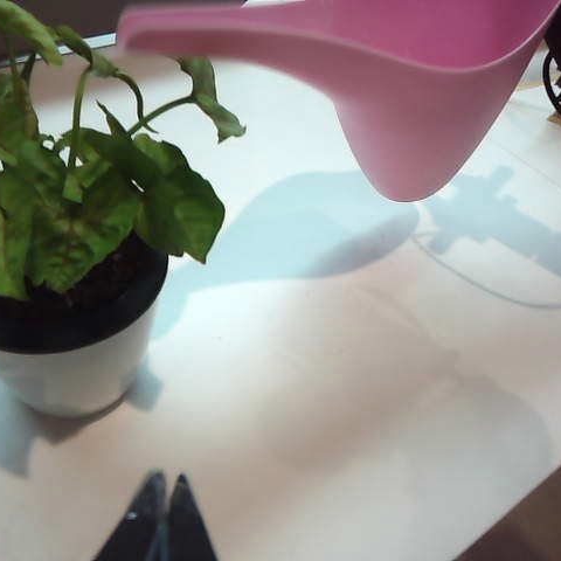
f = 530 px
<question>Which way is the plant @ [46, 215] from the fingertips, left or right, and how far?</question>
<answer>66mm left, roughly.</answer>
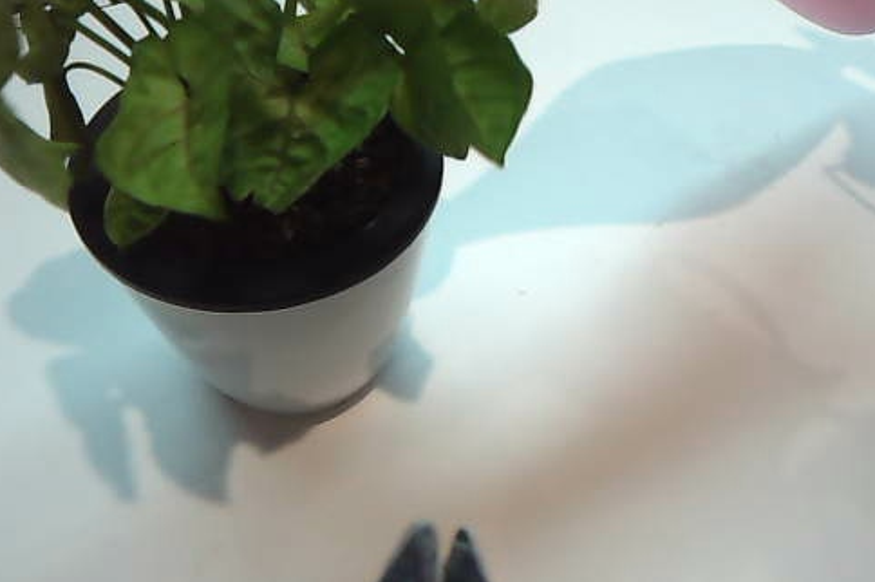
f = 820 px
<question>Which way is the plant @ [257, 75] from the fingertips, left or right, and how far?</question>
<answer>64mm left, roughly.</answer>
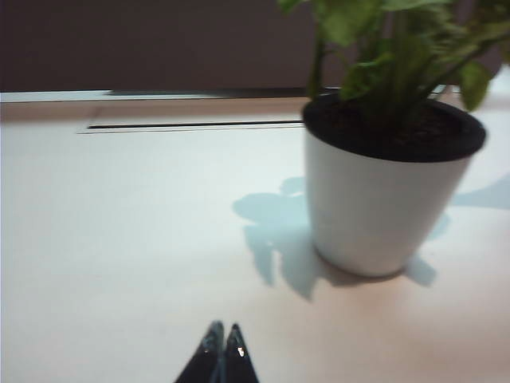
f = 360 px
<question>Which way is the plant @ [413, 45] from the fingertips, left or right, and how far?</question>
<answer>94mm right, roughly.</answer>
